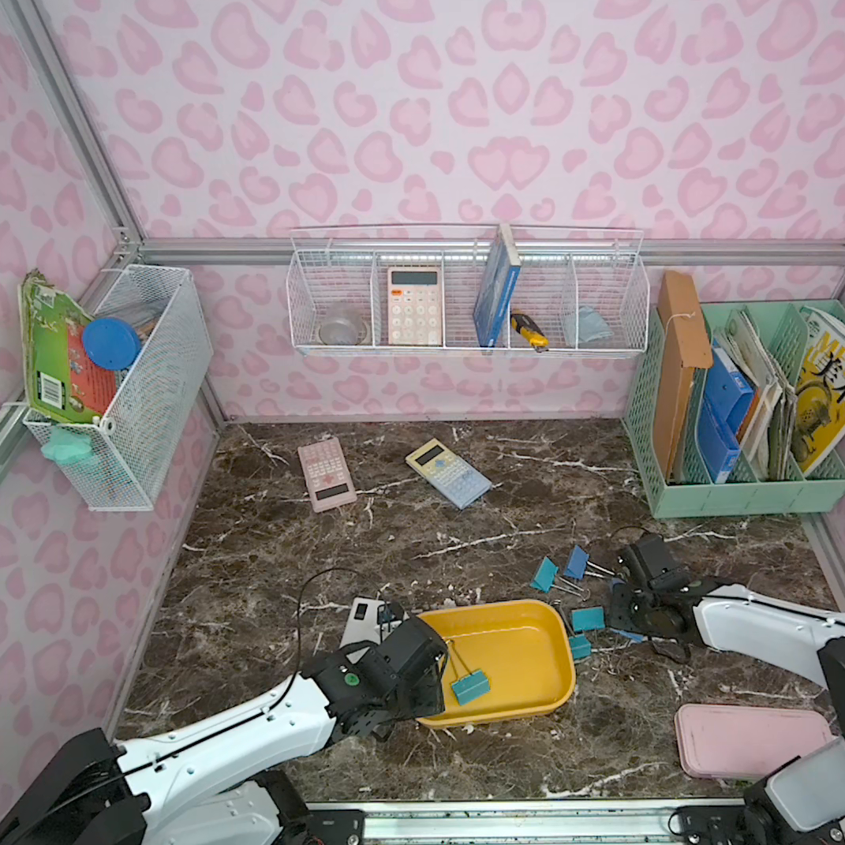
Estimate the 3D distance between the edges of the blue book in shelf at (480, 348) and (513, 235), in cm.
18.9
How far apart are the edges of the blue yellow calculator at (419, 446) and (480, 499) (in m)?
0.17
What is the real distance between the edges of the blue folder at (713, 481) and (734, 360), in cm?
20.6
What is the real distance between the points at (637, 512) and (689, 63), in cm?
69.2
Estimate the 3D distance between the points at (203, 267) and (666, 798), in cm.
108.8
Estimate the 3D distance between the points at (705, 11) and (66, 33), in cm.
81.9
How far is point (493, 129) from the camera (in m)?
0.85
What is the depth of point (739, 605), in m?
0.62
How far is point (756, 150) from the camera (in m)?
0.88
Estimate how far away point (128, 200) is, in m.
0.91
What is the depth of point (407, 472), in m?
1.15
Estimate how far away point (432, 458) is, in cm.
114.5
